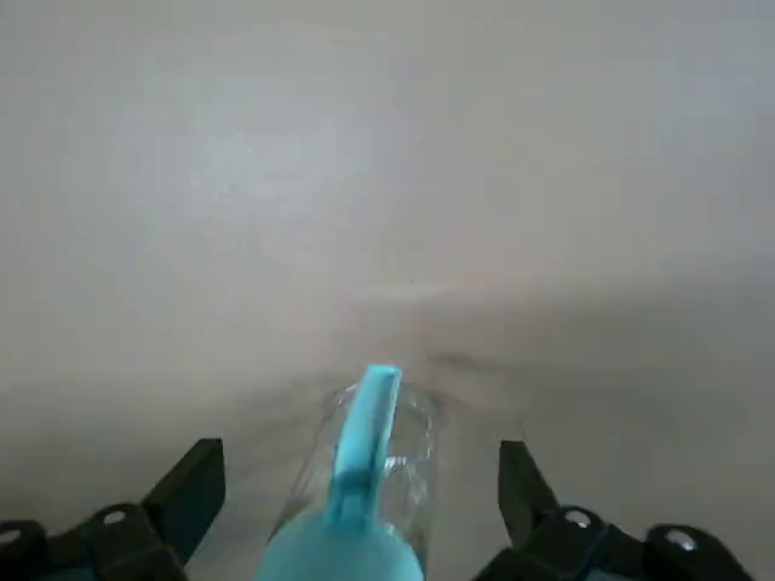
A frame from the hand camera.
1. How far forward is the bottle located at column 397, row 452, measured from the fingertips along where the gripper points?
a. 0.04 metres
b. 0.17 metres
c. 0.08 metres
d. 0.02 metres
b
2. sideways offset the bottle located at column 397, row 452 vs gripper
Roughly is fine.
Right 0.01 metres
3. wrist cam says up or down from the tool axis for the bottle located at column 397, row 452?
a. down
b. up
a
